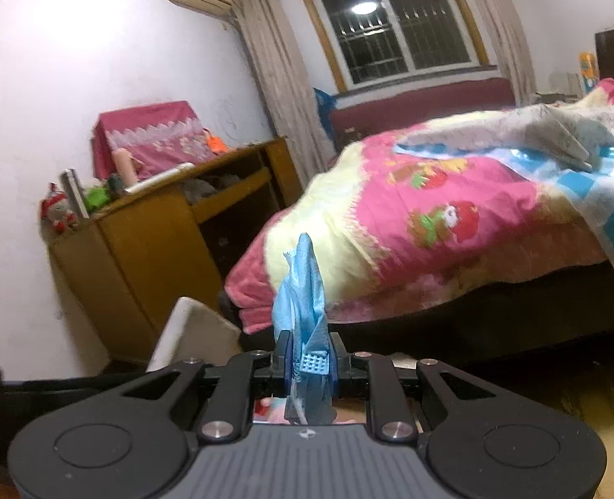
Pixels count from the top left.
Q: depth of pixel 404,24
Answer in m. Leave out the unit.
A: 2.27
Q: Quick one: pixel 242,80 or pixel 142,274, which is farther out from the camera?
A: pixel 242,80
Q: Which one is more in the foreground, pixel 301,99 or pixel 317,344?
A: pixel 317,344
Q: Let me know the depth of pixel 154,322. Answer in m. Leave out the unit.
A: 0.79
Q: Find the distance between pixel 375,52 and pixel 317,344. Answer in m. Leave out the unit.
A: 3.17
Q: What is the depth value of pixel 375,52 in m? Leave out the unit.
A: 2.50
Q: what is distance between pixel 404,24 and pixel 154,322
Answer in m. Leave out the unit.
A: 3.16
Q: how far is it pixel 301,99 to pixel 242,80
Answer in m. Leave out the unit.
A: 0.56
